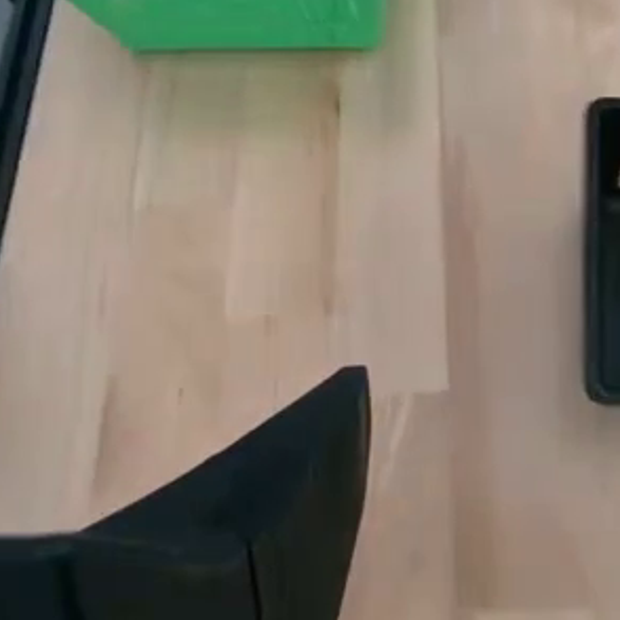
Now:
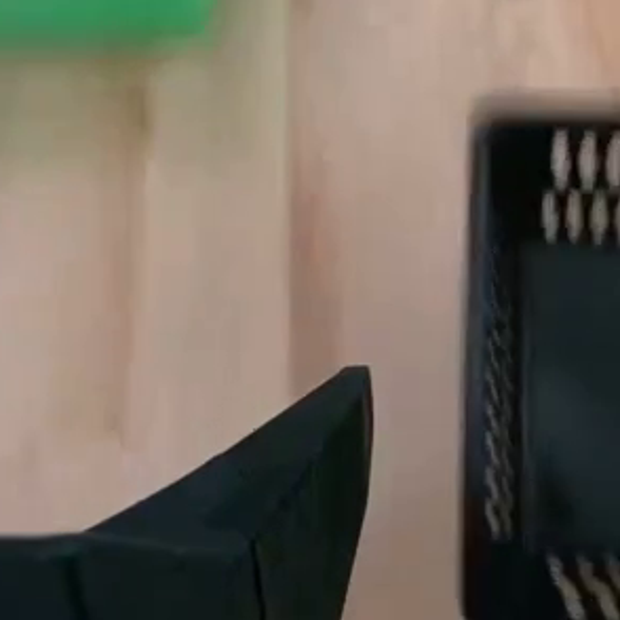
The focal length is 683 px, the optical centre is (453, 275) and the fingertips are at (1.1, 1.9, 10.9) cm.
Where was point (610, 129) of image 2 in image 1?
out of view
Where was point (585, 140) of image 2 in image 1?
out of view
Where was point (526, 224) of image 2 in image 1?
[610, 182]
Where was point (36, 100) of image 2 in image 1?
[259, 88]
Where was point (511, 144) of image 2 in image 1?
[610, 124]
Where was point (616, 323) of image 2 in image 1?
out of view
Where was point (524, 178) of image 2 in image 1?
[614, 148]
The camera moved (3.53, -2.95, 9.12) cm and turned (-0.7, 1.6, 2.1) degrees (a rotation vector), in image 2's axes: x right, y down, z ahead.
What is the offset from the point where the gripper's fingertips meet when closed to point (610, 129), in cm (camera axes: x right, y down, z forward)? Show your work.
In image 1: out of view, so can't triangulate
Depth by eye ~ 16.0 cm
Right of the camera = (x - centre x) * depth / focal length = (610 - 453) * 16.0 / 683 = 3.7 cm
Down from the camera = (y - centre y) * depth / focal length = (129 - 275) * 16.0 / 683 = -3.4 cm
From the fingertips = (right, down, depth) - fingertips = (3.7, -3.4, 16.0) - (1.1, 1.9, 10.9) = (2.6, -5.3, 5.1) cm
Between the fingers? no
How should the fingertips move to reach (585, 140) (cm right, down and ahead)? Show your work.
In image 1: out of view, so can't triangulate
Depth by eye ~ 16.4 cm
Right of the camera = (x - centre x) * depth / focal length = (585 - 453) * 16.4 / 683 = 3.2 cm
Down from the camera = (y - centre y) * depth / focal length = (140 - 275) * 16.4 / 683 = -3.2 cm
From the fingertips = (right, down, depth) - fingertips = (3.2, -3.2, 16.4) - (1.1, 1.9, 10.9) = (2.1, -5.1, 5.5) cm
Between the fingers? no
